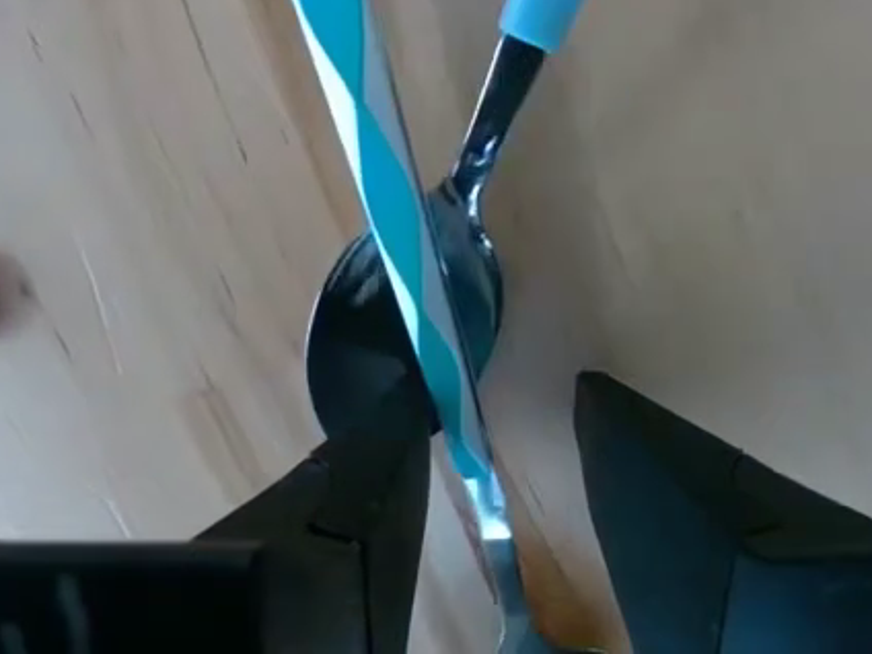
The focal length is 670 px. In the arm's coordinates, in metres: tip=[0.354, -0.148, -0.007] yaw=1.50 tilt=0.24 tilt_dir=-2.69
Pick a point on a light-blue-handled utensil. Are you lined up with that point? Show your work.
Light-blue-handled utensil: at (383, 223)
Where the gripper would land: (510, 406)
Error right in the picture ≈ -0.014 m
Error up in the picture ≈ 0.031 m
Picture right, in the arm's axes = (cos(yaw), sin(yaw)) = (cos(1.50), sin(1.50)) = (0.071, 0.997)
Picture up, in the arm's axes = (-sin(yaw), cos(yaw)) = (-0.997, 0.071)
Move = error right × picture right + error up × picture up = -0.014 × (0.071, 0.997) + 0.031 × (-0.997, 0.071) = (-0.032, -0.012) m
New position = tip + move = (0.354, -0.148) + (-0.032, -0.012) = (0.322, -0.160) m
Distance to move = √((-0.032)² + (-0.012)²) = 0.034 m
Lined up (within 0.02 m)? 0.034 ≥ 0.02, so no
